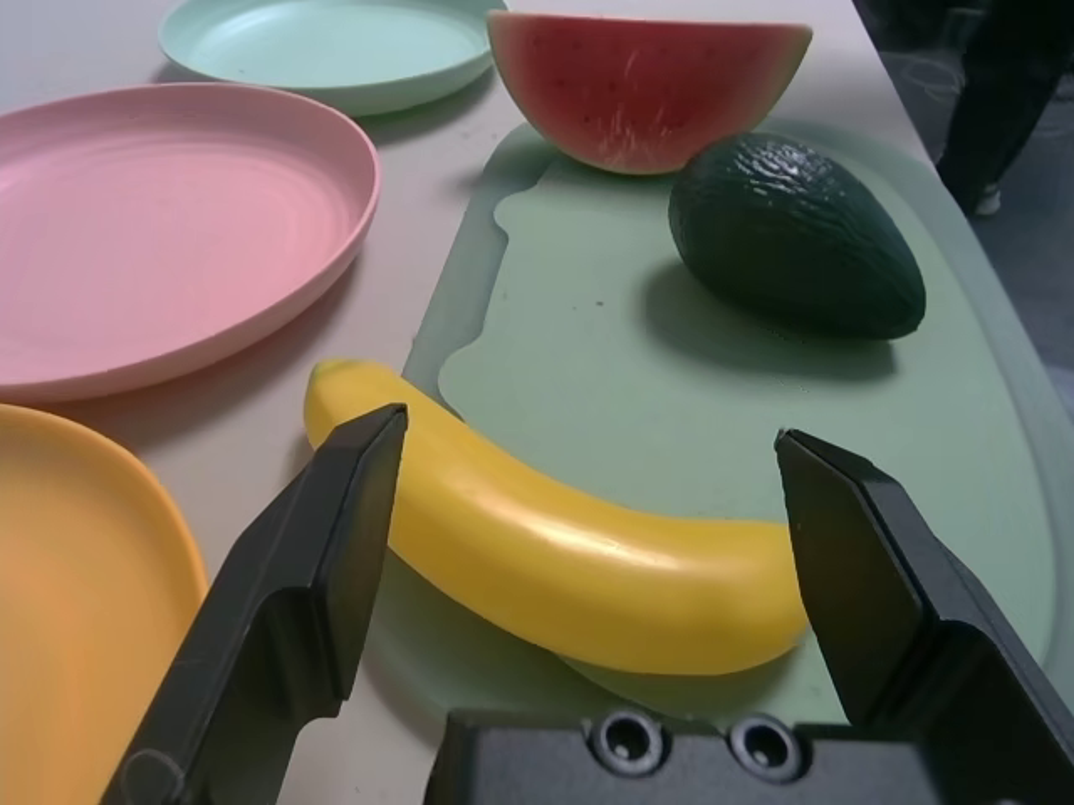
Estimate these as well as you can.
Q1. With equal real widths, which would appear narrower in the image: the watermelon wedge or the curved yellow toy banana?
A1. The watermelon wedge.

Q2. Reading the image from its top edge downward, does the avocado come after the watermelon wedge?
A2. Yes.

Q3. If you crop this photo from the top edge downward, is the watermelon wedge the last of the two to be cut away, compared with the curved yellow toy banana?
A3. No.

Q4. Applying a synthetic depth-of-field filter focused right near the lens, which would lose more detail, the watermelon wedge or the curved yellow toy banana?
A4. The watermelon wedge.

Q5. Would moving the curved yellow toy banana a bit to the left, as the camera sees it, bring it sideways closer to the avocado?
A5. No.

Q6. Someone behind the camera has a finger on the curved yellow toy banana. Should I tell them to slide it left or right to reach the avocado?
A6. Right.

